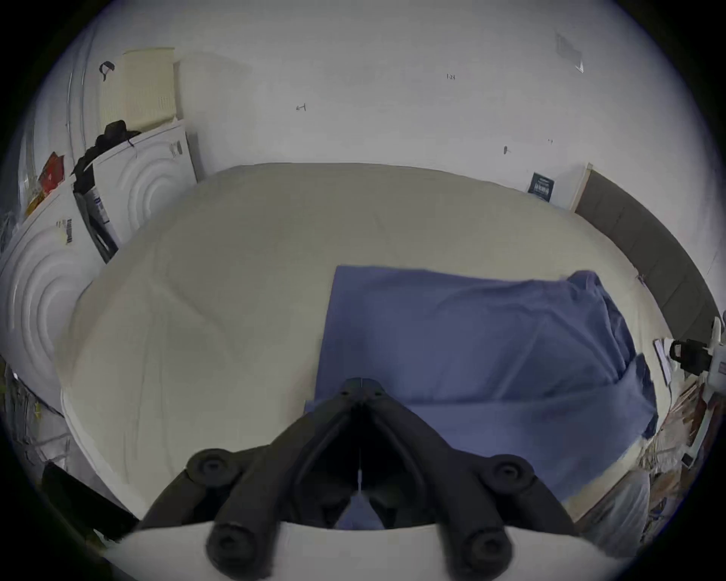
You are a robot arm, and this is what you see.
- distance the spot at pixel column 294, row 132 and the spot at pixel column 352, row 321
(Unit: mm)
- It's about 974 mm.
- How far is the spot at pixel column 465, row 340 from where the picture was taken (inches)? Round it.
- Depth: 9 in.
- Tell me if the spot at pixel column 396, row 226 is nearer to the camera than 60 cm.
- Yes
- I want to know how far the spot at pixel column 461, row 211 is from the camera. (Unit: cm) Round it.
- Close to 50 cm.
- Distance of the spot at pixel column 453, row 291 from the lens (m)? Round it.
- Approximately 0.29 m.
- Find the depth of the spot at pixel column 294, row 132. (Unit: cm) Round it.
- Roughly 77 cm from the viewpoint.
